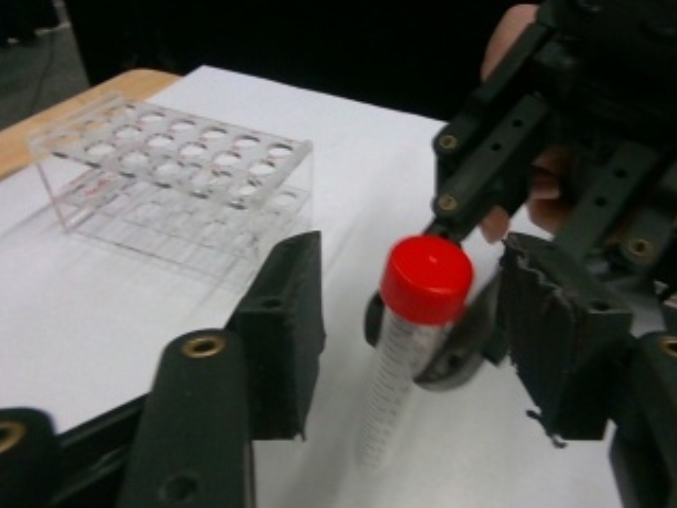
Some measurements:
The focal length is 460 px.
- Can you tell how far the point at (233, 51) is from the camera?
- about 49.0 inches
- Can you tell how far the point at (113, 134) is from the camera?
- about 12.0 inches
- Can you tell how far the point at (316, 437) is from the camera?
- about 9.1 inches
